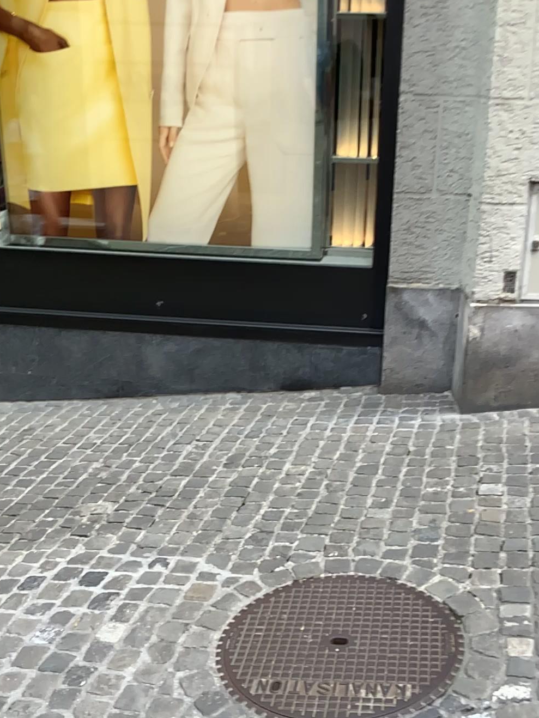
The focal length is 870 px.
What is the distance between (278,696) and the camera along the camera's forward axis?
91.2 inches

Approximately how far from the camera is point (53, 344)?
4864 millimetres

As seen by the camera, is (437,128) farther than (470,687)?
Yes

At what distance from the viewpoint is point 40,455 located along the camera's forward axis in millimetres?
4178

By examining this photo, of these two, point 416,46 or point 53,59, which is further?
point 53,59

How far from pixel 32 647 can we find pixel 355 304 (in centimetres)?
250

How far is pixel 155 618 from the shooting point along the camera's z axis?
2743 mm

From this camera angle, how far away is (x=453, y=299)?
429 cm

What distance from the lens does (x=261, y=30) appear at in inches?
170

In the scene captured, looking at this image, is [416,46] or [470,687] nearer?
[470,687]

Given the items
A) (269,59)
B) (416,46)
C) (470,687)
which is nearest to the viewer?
(470,687)

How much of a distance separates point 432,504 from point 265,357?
64.4 inches

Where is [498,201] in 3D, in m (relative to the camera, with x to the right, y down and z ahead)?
(1.02, -0.70, 3.85)

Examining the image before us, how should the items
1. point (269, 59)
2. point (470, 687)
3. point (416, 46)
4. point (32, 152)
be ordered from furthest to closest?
point (32, 152) → point (269, 59) → point (416, 46) → point (470, 687)

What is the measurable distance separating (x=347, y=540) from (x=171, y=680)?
91 cm

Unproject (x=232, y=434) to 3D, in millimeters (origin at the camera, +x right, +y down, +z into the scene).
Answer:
(-177, 368, 4201)

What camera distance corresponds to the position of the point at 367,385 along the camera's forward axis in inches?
181

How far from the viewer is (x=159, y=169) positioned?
4615mm

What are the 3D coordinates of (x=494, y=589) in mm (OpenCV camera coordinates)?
(718, 737, 2705)

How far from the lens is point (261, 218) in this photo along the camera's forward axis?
15.1ft

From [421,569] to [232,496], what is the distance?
0.96m

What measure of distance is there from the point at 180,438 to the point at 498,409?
5.09 ft

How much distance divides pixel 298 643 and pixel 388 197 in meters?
2.48
